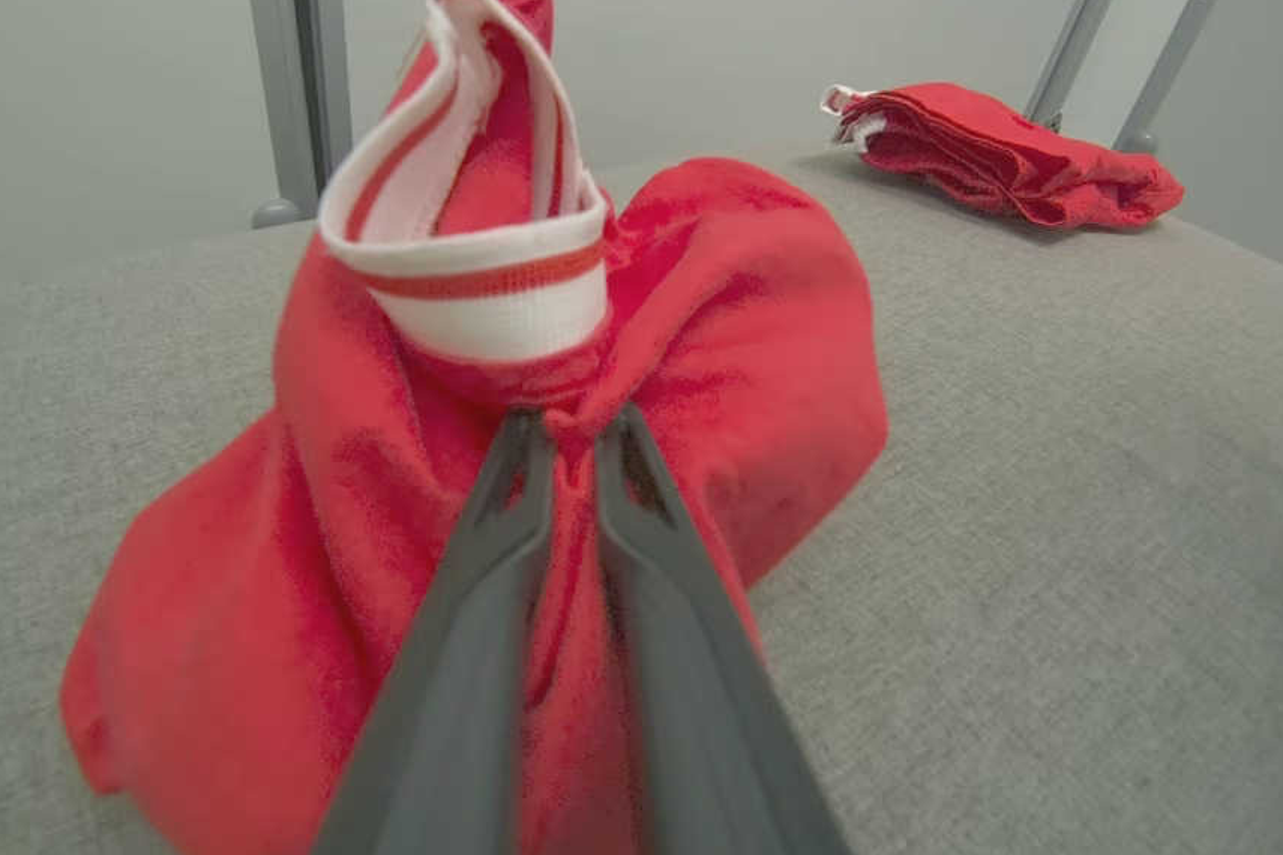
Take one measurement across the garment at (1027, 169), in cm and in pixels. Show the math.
True span ≈ 19.5 cm
Edge pixels: (826, 96), (1156, 217)
Apparent span = sqrt((1156 - 826)^2 + (217 - 96)^2) = 351 px
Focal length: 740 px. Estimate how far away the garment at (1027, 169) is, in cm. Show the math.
Distance from the camera = focal length * true span / apparent span = 740 * 19.5 / 351 = 41.1 cm
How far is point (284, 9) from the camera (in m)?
0.519
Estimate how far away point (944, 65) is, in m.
0.921
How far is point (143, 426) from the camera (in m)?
0.203
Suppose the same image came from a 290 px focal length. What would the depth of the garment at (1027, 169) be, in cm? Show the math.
Distance from the camera = focal length * true span / apparent span = 290 * 19.5 / 351 = 16.1 cm
